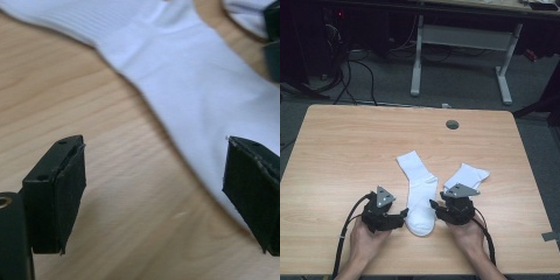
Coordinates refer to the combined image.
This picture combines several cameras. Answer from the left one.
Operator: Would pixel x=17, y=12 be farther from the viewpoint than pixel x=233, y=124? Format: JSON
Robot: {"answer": true}
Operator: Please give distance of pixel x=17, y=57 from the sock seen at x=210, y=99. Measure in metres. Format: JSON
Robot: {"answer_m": 0.121}
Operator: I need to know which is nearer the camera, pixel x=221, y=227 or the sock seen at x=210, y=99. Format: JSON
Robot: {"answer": "pixel x=221, y=227"}
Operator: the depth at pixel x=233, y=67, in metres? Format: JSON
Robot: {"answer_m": 0.169}
